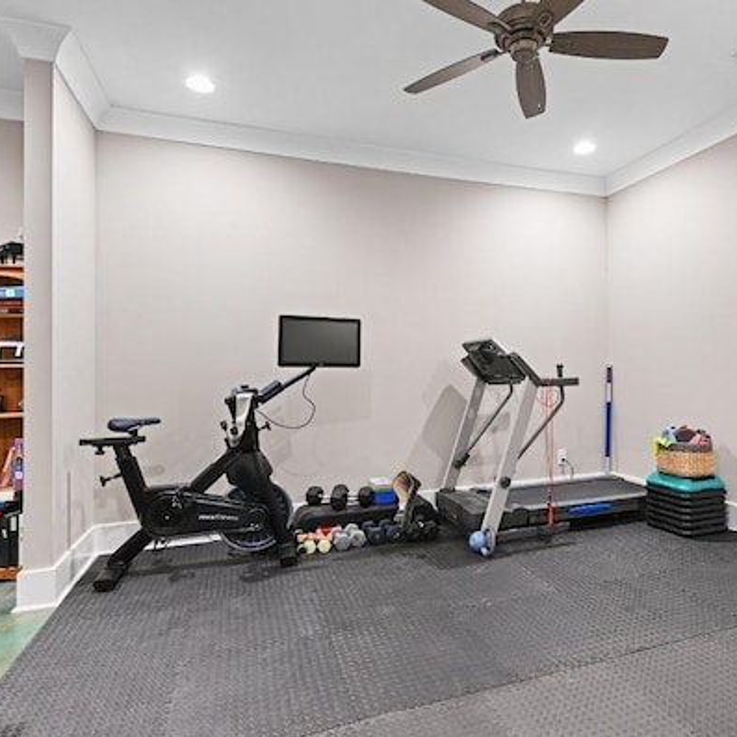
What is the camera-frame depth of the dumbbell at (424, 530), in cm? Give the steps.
Edge pixels: (403, 530), (440, 530)
Real size across the line of sight ≈ 28.1 cm
Apparent size = 440 - 403 = 37 px
Focal length ≈ 550 px
Distance = focal length * real size / apparent size = 550 * 28.1 / 37 = 417.7 cm
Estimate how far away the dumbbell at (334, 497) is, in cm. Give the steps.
Edge pixels: (305, 497), (349, 497)
Real size across the line of sight ≈ 34.5 cm
Apparent size = 349 - 305 = 44 px
Distance = focal length * real size / apparent size = 550 * 34.5 / 44 = 431.2 cm
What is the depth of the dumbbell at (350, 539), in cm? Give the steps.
Edge pixels: (330, 537), (366, 537)
Real size across the line of sight ≈ 26.1 cm
Apparent size = 366 - 330 = 36 px
Distance = focal length * real size / apparent size = 550 * 26.1 / 36 = 398.8 cm
